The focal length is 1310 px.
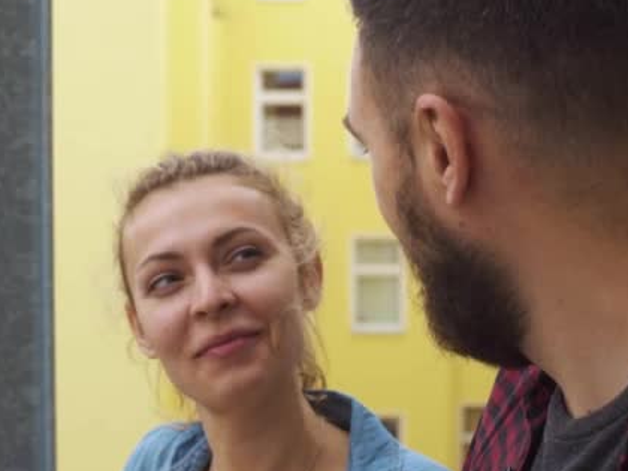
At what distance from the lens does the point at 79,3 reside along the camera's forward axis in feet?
22.8

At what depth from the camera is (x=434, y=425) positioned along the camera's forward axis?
9.37 m

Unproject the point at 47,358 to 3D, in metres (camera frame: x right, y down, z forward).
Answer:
(-0.22, 0.10, 1.07)

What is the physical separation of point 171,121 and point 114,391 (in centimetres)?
182

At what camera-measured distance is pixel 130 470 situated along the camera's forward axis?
118 cm

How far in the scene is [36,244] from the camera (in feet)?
3.52

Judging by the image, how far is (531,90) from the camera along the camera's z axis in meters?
0.71

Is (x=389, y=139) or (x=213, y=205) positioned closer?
(x=389, y=139)

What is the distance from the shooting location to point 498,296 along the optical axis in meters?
0.74

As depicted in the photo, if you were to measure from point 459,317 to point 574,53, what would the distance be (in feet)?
0.55

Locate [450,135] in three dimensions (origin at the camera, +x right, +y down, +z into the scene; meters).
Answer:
(0.08, -0.06, 0.72)

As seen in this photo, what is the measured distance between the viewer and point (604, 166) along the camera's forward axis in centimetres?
70

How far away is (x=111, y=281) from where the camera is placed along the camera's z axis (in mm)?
1206

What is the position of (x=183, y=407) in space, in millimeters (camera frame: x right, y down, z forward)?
(-123, 162, 1231)

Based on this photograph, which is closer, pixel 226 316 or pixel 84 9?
pixel 226 316

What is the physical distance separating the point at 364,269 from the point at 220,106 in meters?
1.52

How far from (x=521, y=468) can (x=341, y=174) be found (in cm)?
780

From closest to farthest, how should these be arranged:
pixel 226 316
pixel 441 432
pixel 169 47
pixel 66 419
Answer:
pixel 226 316, pixel 66 419, pixel 169 47, pixel 441 432

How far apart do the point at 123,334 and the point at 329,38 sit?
751 centimetres

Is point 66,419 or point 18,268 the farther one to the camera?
point 66,419

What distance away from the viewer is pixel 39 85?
1.07 metres

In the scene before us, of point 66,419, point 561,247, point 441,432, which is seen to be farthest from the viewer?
point 441,432

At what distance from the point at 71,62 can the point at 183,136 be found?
1.26 meters
